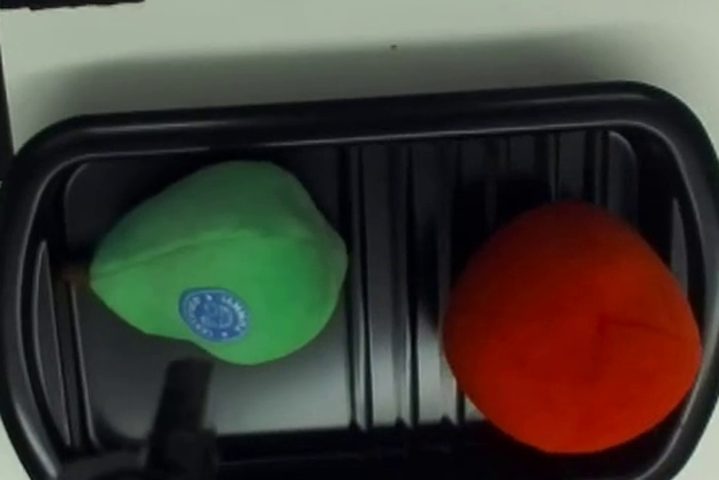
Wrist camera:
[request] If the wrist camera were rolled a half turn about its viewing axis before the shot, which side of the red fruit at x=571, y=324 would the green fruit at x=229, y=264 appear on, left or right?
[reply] right
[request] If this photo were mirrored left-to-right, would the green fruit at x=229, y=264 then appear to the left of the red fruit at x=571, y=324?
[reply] no
